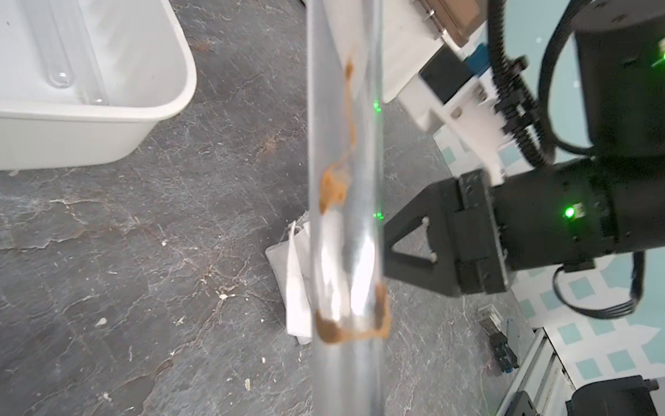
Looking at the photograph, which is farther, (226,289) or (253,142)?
(253,142)

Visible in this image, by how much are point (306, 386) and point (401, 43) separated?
0.431 metres

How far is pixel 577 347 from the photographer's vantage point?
623mm

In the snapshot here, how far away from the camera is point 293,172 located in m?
0.367

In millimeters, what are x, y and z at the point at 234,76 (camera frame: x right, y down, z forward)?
(-91, -113, 374)

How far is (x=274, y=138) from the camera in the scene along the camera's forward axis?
37.2 centimetres

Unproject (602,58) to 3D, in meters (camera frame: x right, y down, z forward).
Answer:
(0.119, -0.061, 0.172)

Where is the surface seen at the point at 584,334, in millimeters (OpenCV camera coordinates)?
(421, 198, 616)

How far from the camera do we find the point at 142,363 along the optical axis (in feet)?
0.654

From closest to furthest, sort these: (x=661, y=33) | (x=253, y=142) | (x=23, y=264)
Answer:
(x=661, y=33)
(x=23, y=264)
(x=253, y=142)

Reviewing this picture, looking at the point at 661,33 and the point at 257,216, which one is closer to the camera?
the point at 661,33

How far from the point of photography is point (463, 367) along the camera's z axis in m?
0.416

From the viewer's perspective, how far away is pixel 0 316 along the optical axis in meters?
0.171

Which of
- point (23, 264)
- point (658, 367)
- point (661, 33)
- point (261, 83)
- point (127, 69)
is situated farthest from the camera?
point (658, 367)

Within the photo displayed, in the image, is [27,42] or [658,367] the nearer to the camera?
[27,42]

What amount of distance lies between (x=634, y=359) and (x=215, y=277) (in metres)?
0.666

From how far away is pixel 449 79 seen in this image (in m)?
0.254

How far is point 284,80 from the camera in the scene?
43.3 centimetres

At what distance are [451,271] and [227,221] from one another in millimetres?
160

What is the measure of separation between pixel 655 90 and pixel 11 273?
0.963 feet

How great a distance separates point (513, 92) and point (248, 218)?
20.1 centimetres

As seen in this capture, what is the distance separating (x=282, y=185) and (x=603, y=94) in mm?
241

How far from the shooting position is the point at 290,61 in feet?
1.516
